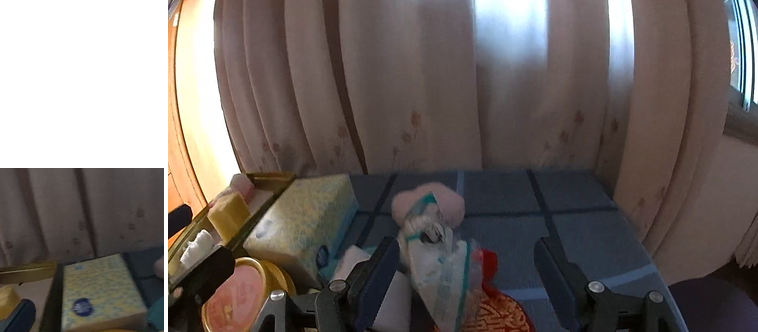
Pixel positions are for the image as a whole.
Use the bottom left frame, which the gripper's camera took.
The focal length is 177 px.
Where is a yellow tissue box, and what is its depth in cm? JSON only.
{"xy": [98, 292], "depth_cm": 20.2}
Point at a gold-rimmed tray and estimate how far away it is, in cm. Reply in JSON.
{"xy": [23, 271], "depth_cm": 29.8}
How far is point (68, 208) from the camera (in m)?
0.331
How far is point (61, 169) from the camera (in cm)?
28.8
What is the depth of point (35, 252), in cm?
37.7
